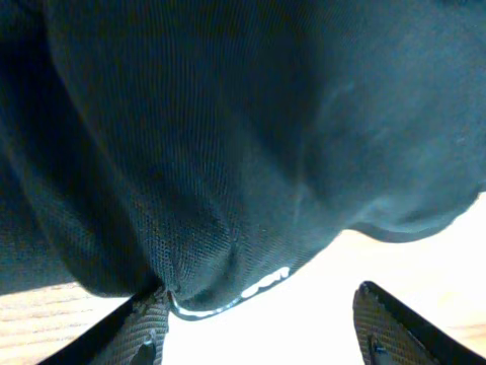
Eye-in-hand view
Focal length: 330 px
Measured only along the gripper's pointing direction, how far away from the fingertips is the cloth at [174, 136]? Roughly 25 mm.
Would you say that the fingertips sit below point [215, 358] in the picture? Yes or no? No.
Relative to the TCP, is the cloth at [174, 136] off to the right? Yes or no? No.
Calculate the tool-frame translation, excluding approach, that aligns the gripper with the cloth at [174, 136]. Left: 25 mm, then up: 41 mm.
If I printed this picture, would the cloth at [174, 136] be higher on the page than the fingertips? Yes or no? Yes.
